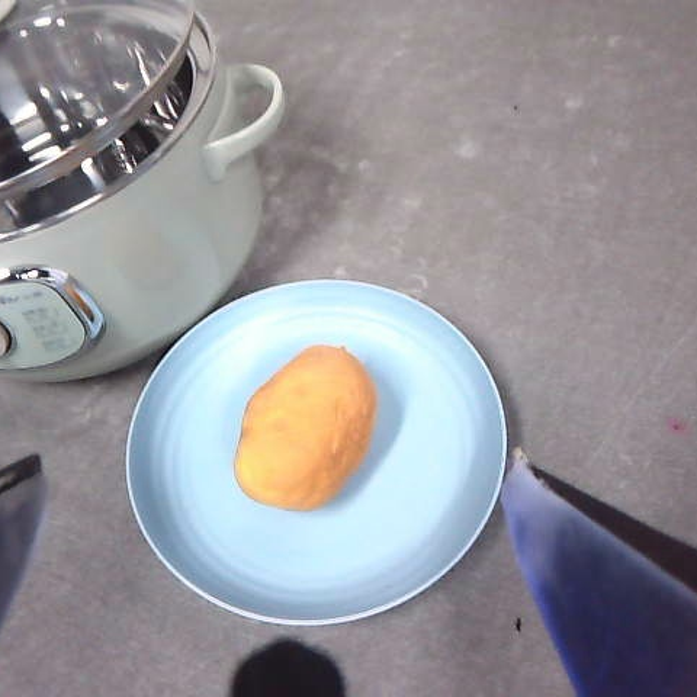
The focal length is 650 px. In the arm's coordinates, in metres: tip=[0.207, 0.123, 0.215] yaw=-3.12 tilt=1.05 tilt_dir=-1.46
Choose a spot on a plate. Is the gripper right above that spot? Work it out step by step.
Plate: pixel (339, 562)
Where the gripper would land: (339, 690)
Error right in the picture ≈ 0.003 m
Error up in the picture ≈ 0.055 m
Picture right, in the arm's axes = (cos(yaw), sin(yaw)) = (cos(-3.12), sin(-3.12)) = (-1.000, -0.022)
Picture up, in the arm's axes = (-sin(yaw), cos(yaw)) = (0.022, -1.000)
Move = error right · picture right + error up · picture up = 0.003 · (-1.000, -0.022) + 0.055 · (0.022, -1.000) = (-0.002, -0.055) m
Goal = tip + move = (0.207, 0.123) + (-0.002, -0.055) = (0.205, 0.068) m
Distance to move = √((-0.002)² + (-0.055)²) = 0.055 m
Lined up (within 0.02 m)? 0.055 ≥ 0.02, so no
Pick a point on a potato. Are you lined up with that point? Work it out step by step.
Potato: pixel (310, 420)
Where the gripper would land: (339, 690)
Error right in the picture ≈ -0.005 m
Error up in the picture ≈ 0.103 m
Picture right, in the arm's axes = (cos(yaw), sin(yaw)) = (cos(-3.12), sin(-3.12)) = (-1.000, -0.022)
Picture up, in the arm's axes = (-sin(yaw), cos(yaw)) = (0.022, -1.000)
Move = error right · picture right + error up · picture up = -0.005 · (-1.000, -0.022) + 0.103 · (0.022, -1.000) = (0.007, -0.103) m
Goal = tip + move = (0.207, 0.123) + (0.007, -0.103) = (0.214, 0.020) m
Distance to move = √(0.007² + (-0.103)²) = 0.103 m
Lined up (within 0.02 m)? 0.103 ≥ 0.02, so no
